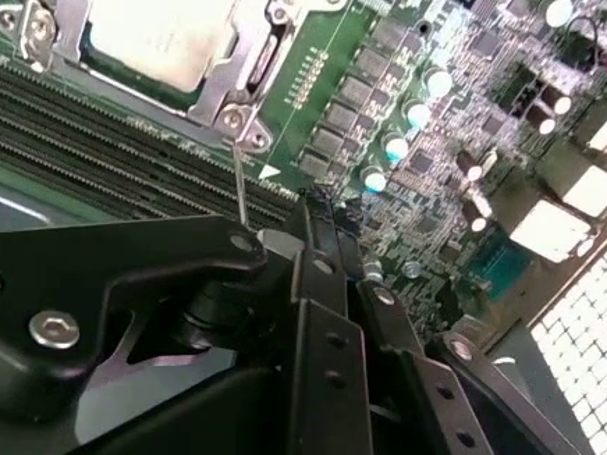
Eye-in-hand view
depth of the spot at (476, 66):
0.20m
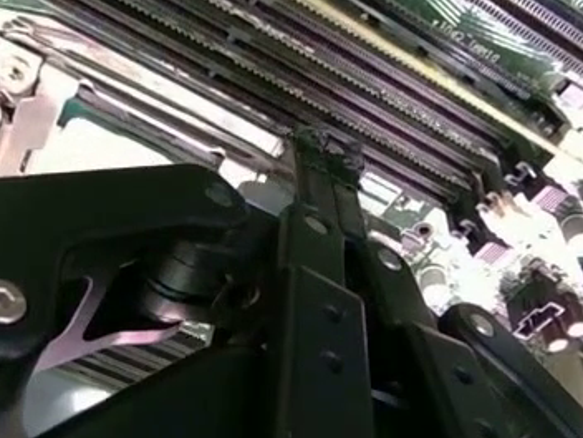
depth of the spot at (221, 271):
0.11m
